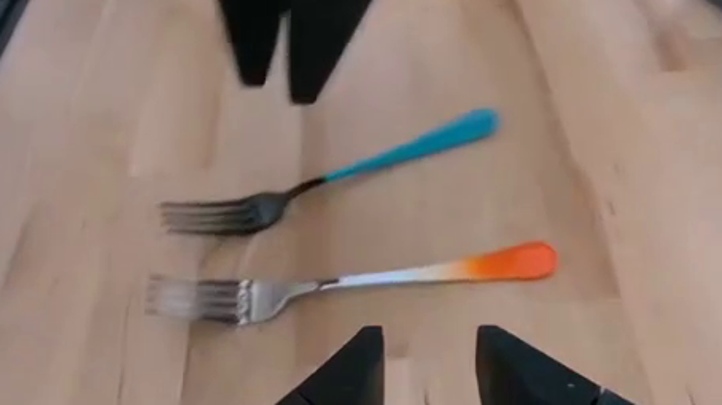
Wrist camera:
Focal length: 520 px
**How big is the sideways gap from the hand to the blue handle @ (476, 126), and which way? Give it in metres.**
0.035 m right.

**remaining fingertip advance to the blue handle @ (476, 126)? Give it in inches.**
About 7.1 in.

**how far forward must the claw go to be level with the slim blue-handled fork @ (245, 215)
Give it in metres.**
About 0.140 m.

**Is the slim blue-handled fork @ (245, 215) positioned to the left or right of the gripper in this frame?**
Left.

